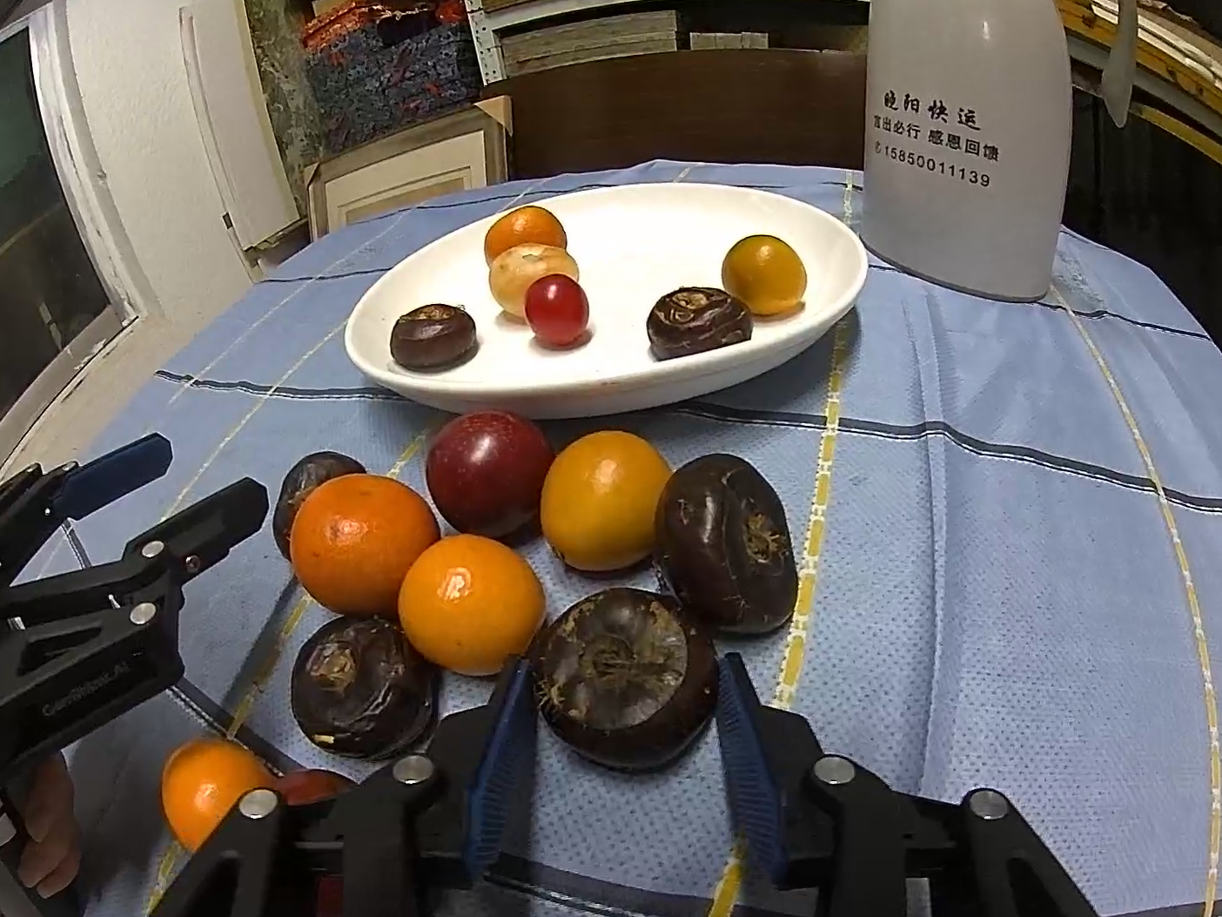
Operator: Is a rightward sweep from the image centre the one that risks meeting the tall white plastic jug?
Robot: yes
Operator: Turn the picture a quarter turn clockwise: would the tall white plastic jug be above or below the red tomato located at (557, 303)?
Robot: below
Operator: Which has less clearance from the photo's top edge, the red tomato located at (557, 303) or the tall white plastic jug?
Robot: the tall white plastic jug
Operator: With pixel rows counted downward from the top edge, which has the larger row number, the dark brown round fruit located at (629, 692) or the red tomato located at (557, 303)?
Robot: the dark brown round fruit
